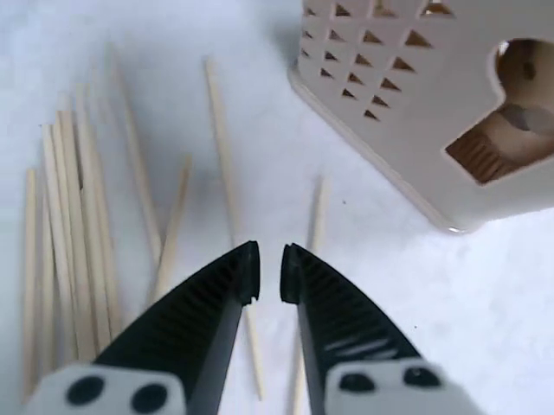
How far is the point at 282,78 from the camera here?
0.236m

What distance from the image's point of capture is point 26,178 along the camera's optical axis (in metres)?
0.218

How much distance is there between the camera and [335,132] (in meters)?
0.230

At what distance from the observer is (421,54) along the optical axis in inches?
5.41

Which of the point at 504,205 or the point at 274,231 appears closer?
the point at 504,205

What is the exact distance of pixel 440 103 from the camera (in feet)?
0.486

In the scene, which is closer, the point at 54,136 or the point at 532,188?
the point at 532,188

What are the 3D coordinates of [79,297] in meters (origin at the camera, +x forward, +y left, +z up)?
(0.204, 0.100, -0.049)

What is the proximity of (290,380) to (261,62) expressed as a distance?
180mm

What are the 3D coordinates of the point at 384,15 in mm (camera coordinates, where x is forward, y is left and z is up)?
(137, -39, 65)

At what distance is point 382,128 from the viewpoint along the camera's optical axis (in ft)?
0.638

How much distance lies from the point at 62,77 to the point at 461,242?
24.8 centimetres

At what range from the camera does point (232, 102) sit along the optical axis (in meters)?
0.232

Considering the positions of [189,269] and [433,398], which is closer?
[433,398]

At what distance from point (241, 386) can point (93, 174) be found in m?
0.139

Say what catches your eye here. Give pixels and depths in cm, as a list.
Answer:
- basket (381, 104): 18.0 cm

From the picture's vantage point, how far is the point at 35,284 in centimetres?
20.7

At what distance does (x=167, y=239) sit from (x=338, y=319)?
0.455ft
